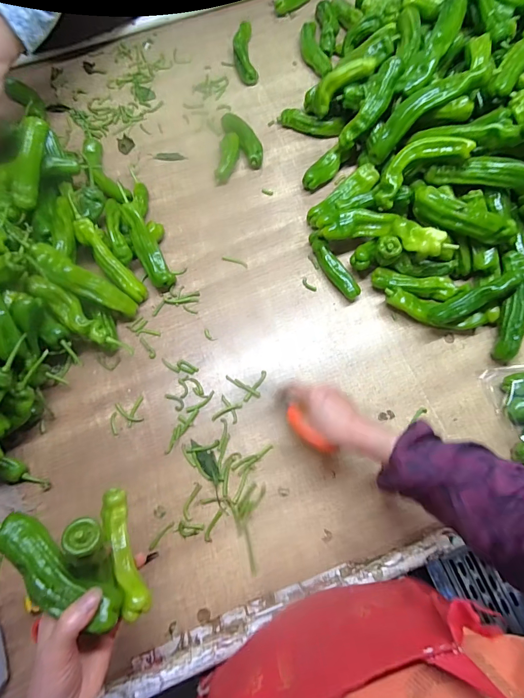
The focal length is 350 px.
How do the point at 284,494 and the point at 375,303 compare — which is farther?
the point at 375,303

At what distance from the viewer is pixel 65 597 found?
12.36 inches

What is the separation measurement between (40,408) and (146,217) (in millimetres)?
382

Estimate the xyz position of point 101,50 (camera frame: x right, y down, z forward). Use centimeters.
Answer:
(-37.2, -69.3, 81.0)

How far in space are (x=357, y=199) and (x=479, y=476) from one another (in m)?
0.466

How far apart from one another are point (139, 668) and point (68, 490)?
0.831 feet

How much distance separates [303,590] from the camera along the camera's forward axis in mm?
480

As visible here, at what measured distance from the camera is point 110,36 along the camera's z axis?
2.684 ft

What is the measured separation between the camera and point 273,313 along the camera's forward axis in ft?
1.981

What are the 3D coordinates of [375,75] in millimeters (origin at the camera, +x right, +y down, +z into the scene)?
(199, -478, 611)

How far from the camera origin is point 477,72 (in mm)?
522

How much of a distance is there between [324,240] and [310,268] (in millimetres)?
53

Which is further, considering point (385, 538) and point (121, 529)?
point (385, 538)

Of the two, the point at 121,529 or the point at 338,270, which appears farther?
the point at 338,270

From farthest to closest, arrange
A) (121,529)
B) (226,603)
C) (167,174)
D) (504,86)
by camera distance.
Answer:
(167,174) → (504,86) → (226,603) → (121,529)

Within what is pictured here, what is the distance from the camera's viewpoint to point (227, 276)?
0.630 metres

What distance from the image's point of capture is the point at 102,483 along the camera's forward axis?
0.524m

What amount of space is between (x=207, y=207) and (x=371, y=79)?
1.210ft

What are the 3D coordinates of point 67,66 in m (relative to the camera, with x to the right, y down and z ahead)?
(-0.444, -0.647, 0.799)

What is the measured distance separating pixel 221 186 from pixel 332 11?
494 millimetres

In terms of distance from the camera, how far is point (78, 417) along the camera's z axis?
0.557 metres

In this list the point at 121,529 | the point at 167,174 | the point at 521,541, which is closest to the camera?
the point at 521,541

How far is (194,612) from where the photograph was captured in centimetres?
47.5
